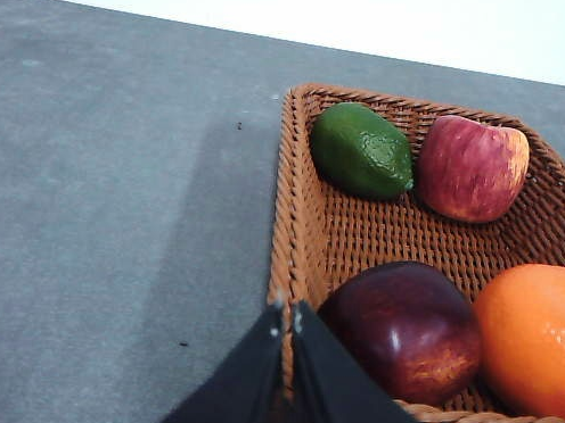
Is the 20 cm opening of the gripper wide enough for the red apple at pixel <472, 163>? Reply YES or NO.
YES
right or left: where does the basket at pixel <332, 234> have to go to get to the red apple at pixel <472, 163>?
right
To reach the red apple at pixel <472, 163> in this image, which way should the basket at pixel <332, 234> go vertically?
up
